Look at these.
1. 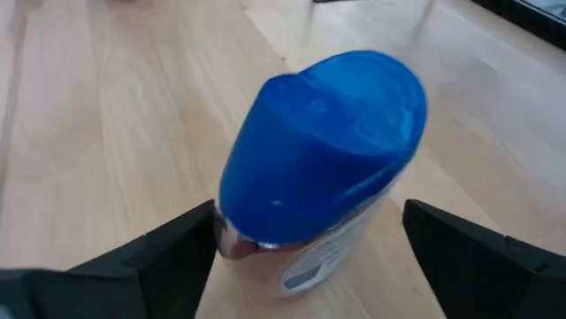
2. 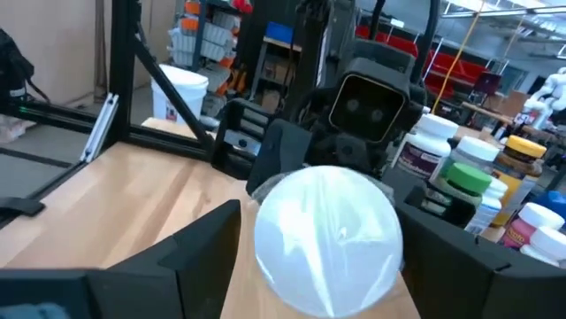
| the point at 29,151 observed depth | 182.4 cm |
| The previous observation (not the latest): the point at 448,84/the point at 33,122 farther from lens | the point at 448,84 |
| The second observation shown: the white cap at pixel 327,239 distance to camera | 8.3 cm |
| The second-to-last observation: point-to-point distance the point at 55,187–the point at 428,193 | 20.5 cm |
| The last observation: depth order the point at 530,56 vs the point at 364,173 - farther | the point at 530,56 |
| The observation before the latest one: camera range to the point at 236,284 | 12.5 cm |
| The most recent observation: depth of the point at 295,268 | 8.3 cm |
